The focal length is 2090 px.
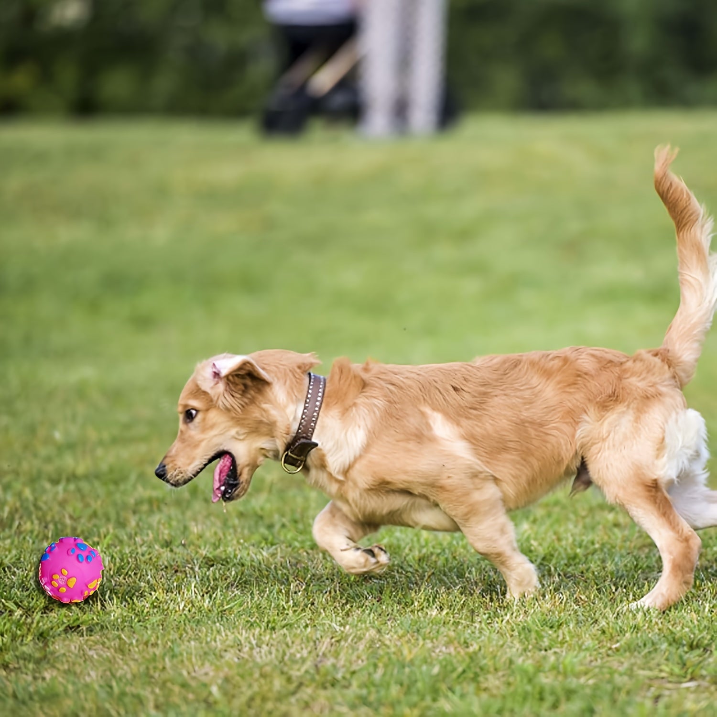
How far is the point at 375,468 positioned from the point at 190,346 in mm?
18881

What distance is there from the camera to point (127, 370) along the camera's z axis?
2442 centimetres

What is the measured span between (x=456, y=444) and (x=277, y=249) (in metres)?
27.6

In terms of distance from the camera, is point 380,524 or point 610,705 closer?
point 610,705

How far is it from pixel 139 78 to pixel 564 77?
14.8m

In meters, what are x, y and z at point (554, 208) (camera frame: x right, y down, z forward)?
(3.65, -2.80, 38.97)

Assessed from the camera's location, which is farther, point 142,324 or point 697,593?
point 142,324

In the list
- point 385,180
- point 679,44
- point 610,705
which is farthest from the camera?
point 679,44

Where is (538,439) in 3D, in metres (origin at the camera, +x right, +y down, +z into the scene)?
(0.84, 0.38, 9.70)

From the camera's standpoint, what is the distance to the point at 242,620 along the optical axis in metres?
8.88

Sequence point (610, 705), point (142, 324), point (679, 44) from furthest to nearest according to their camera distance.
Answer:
point (679, 44) > point (142, 324) > point (610, 705)

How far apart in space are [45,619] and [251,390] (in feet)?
4.75

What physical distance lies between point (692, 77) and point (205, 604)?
6313 cm

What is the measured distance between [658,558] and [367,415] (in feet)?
8.23

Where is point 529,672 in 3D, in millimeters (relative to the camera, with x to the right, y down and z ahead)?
(619, 1135, 7547)

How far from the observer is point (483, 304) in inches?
1256

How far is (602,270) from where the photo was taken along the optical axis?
111 ft

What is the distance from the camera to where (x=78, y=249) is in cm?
3700

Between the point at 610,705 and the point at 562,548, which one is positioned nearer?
the point at 610,705

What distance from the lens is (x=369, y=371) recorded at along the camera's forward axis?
32.9ft

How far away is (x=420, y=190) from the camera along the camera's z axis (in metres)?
41.3

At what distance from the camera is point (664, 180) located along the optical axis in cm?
1017

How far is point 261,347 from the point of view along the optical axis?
26.7m
